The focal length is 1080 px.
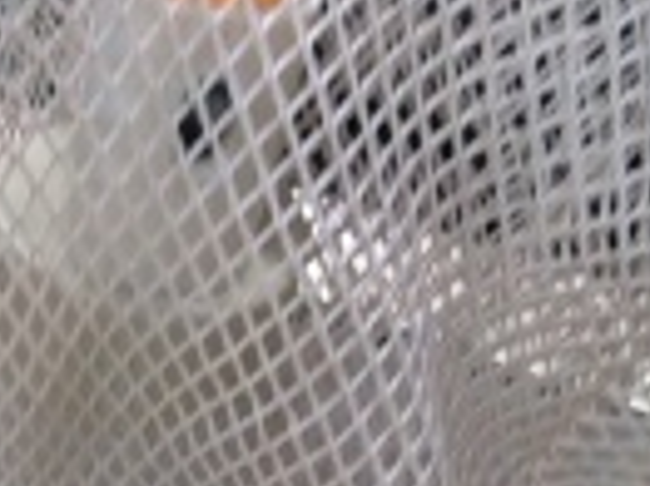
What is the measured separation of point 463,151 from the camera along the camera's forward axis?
17.3cm

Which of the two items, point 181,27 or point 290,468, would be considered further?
point 290,468

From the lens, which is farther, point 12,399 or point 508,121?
point 12,399

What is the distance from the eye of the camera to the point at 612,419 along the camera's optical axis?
0.194 meters

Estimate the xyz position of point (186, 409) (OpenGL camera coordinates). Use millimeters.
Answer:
(-25, -29, -190)

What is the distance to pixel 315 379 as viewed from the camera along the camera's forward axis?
0.592 feet

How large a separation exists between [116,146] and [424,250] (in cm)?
5.1

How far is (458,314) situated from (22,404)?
0.084 metres

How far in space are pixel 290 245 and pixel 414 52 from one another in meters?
0.034

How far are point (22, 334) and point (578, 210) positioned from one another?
3.79 inches

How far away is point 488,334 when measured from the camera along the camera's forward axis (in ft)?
0.610

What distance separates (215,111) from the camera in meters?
0.159

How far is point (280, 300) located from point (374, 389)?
0.071 feet

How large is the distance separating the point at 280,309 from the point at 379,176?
26mm

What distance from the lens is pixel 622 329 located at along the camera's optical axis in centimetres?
18.5

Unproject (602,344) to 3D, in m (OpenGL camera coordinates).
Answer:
(0.043, -0.016, -0.187)

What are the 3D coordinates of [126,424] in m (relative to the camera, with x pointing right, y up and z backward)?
(-0.037, -0.034, -0.197)

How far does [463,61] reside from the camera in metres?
0.167

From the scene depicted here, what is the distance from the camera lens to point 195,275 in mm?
173

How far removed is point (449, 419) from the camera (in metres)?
0.188

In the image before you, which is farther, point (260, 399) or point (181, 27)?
point (260, 399)
